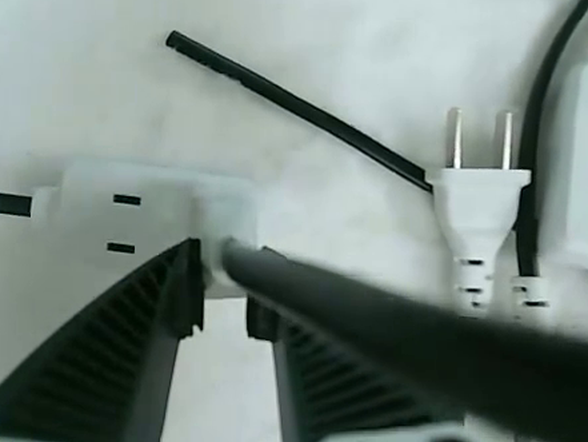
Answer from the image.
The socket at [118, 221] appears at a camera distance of 15.4 cm.
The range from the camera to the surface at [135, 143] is 16.5 cm.
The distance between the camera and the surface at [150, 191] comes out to 15.4 cm.
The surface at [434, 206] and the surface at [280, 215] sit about 4.2 cm from each other.
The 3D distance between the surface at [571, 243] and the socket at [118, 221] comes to 11.0 cm.
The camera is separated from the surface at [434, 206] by 17.1 cm.
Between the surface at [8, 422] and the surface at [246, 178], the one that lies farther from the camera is the surface at [246, 178].
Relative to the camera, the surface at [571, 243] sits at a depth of 14.9 cm.
